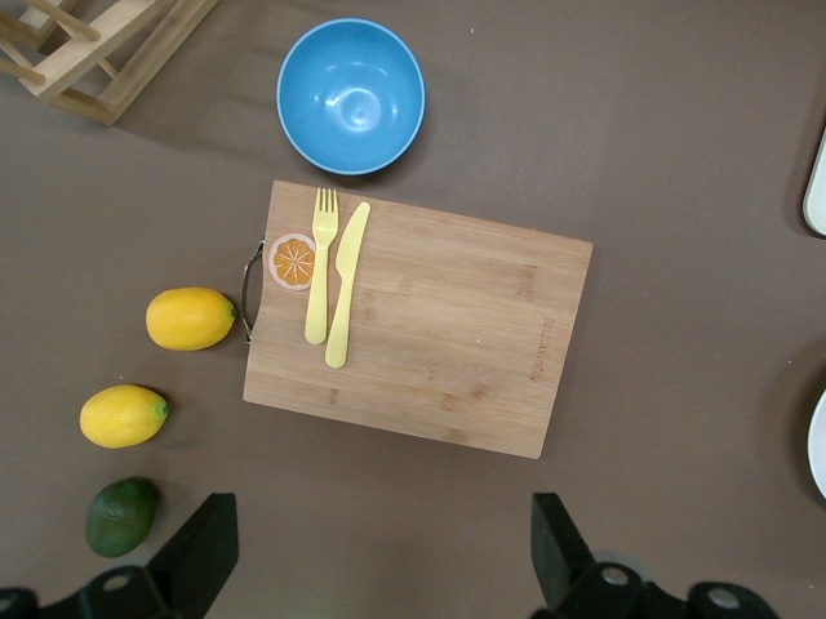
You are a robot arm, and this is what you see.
How should I move — left/right, up/down — so the gripper aims at the orange at (x=291, y=252)? That's 118 mm left and 96 mm up.
What distance along the pointing axis separates the jaws from the orange at (x=291, y=252)? 353 mm ahead.
What up/down adjustment of the end effector, in its own frame, centers it on the blue bowl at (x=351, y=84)? Moving 258 mm up aligns it.
How do I get my jaws over to the wooden cutting board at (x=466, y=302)? Need all three directions. You'd move 60 mm right, 44 mm up and 356 mm forward.
